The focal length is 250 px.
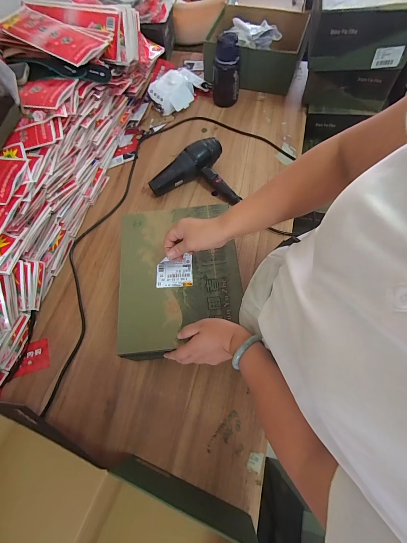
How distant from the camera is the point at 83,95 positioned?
2.161 ft

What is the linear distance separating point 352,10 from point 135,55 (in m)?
0.625

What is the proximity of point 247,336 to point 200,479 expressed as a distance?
31.7cm

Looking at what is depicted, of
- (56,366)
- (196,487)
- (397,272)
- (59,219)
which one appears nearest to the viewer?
(397,272)

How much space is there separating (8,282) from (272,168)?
2.539 ft

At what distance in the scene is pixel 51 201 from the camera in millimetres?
623

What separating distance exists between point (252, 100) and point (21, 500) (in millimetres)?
1288

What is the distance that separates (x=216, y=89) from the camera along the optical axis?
94.7 centimetres

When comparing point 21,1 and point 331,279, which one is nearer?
point 331,279

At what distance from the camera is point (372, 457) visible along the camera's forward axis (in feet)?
0.499

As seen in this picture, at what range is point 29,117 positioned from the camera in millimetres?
607

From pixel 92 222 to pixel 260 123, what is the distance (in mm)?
663

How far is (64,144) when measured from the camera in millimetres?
629

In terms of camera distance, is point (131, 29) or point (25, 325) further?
point (131, 29)

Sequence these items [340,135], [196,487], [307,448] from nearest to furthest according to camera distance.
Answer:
[307,448], [340,135], [196,487]

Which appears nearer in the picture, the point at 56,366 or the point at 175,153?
the point at 56,366

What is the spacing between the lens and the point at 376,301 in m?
0.173

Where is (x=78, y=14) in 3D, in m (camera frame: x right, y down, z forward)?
(-0.355, -0.731, 0.734)

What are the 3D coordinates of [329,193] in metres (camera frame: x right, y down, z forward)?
(0.179, -0.111, 0.366)

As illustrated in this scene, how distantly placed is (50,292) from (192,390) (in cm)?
43.8

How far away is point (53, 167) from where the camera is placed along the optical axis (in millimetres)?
604

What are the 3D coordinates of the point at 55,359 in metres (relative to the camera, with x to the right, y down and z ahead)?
(-0.350, 0.209, 0.590)

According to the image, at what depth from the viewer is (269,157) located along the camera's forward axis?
0.835 m
